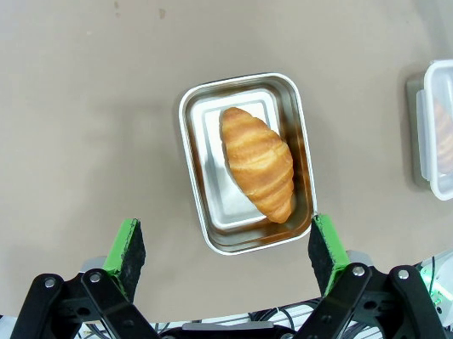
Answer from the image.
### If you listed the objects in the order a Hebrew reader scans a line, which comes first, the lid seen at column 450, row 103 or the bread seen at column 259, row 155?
the lid

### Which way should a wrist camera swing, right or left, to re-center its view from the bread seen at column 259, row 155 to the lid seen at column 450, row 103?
right

